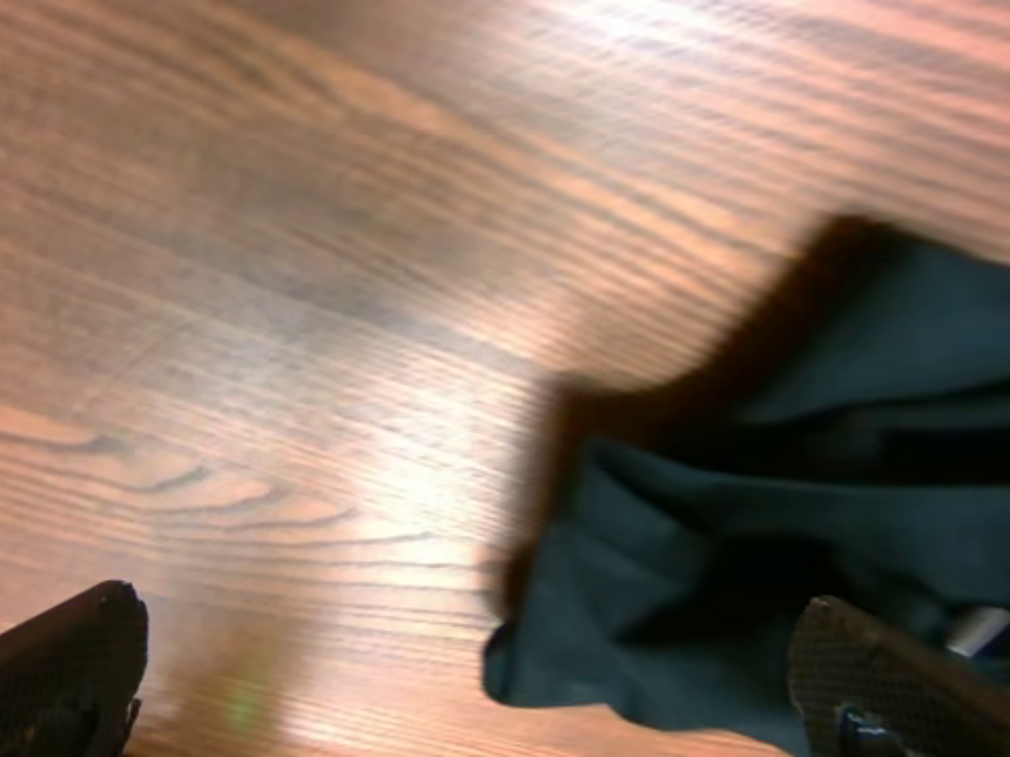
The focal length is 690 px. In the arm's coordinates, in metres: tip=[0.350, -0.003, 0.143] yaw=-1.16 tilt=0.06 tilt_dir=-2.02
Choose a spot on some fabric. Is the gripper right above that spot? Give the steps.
Fabric: at (914, 484)
Where the gripper would land: (457, 262)
Error right in the image ≈ 0.166 m
Error up in the image ≈ -0.075 m
Image right, in the arm's axes = (cos(yaw), sin(yaw)) = (cos(-1.16), sin(-1.16)) = (0.399, -0.917)
Image up, in the arm's axes = (-sin(yaw), cos(yaw)) = (0.917, 0.399)
Move = error right × image right + error up × image up = 0.166 × (0.399, -0.917) + (-0.075) × (0.917, 0.399) = (-0.003, -0.182) m
New position = tip + move = (0.350, -0.003) + (-0.003, -0.182) = (0.347, -0.185) m
Length of the move = √((-0.003)² + (-0.182)²) = 0.182 m
Lined up (within 0.02 m)? 0.182 ≥ 0.02, so no
